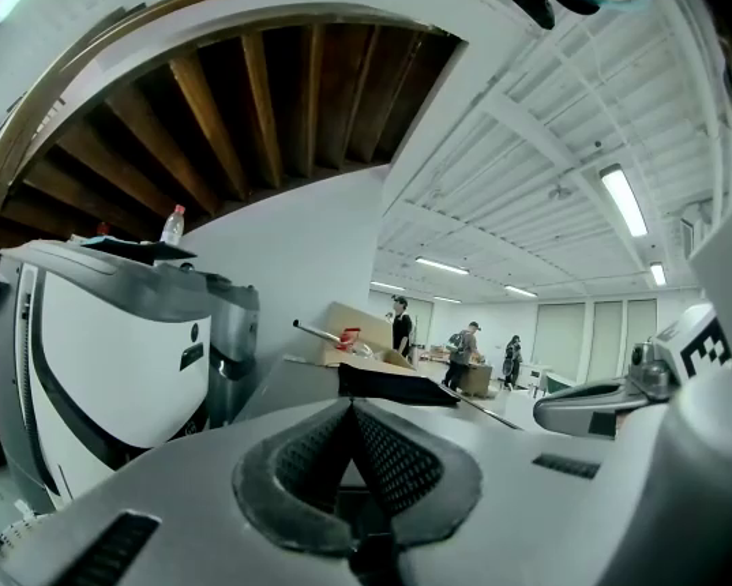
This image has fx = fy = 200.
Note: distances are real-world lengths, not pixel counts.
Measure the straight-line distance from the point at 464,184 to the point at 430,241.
Around 1.49 m, point to point.
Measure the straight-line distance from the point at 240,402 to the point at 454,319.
Around 5.71 m, point to point.
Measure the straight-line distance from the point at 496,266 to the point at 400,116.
Around 3.68 m, point to point.
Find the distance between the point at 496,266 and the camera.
Depth: 3.93 m.
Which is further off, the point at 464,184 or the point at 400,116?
The point at 464,184.
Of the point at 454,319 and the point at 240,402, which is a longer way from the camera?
the point at 454,319
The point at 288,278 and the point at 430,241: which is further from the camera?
The point at 430,241, I'd say.
